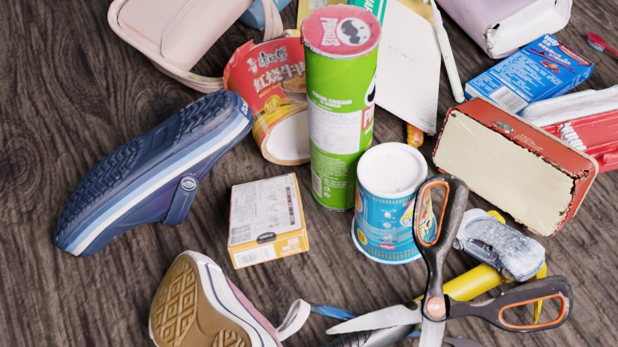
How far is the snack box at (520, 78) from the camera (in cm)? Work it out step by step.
Edge pixels: (468, 98), (562, 42)
Real span across the view: about 14.6 cm
Span in the image = sqrt((562 - 468)^2 + (98 - 42)^2) = 109 px
Focal length: about 610 px
Distance from the camera = focal length * real span / span in the image = 610 * 14.6 / 109 = 81.7 cm
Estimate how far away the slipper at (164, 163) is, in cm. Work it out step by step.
Edge pixels: (54, 242), (251, 120)
Real span across the view: about 25.8 cm
Span in the image = sqrt((251 - 54)^2 + (242 - 120)^2) = 232 px
Distance from the camera = focal length * real span / span in the image = 610 * 25.8 / 232 = 67.8 cm
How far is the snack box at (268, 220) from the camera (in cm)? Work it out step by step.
Edge pixels: (253, 181), (270, 260)
Real span across the view: about 8.7 cm
Span in the image = sqrt((270 - 253)^2 + (260 - 181)^2) = 81 px
Distance from the camera = focal length * real span / span in the image = 610 * 8.7 / 81 = 65.5 cm
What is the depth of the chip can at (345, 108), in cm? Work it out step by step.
Edge pixels: (340, 4), (340, 211)
Real span across the view: about 21.3 cm
Span in the image = 211 - 4 = 207 px
Distance from the camera = focal length * real span / span in the image = 610 * 21.3 / 207 = 62.8 cm
